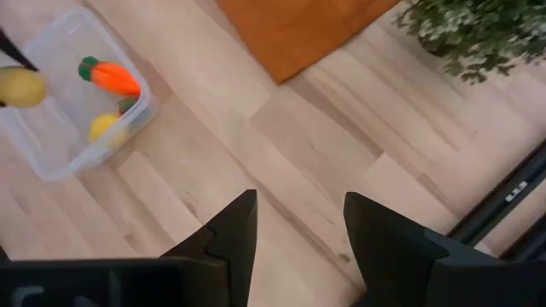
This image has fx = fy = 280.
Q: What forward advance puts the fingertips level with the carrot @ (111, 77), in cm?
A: 27.9 centimeters
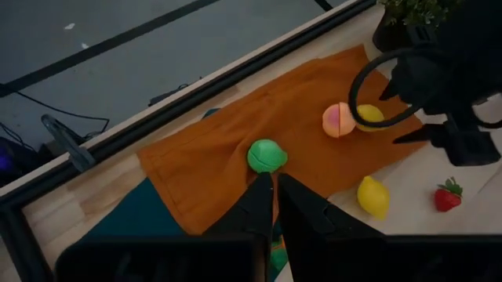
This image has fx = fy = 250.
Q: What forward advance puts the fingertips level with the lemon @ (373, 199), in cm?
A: 21.4 centimeters
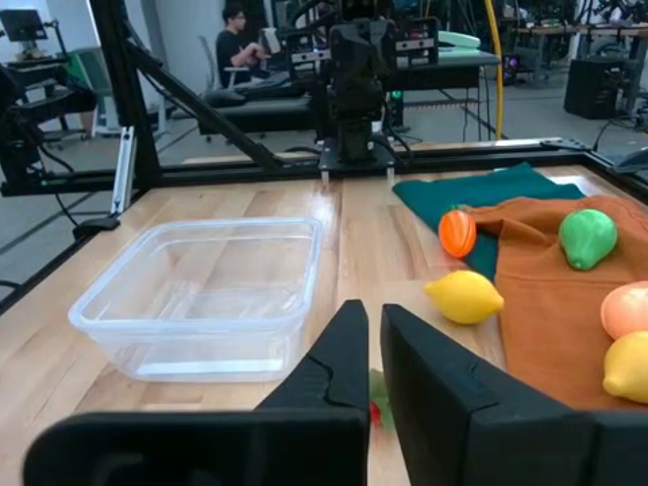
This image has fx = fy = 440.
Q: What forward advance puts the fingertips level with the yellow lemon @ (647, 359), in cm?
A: 12.9 centimeters
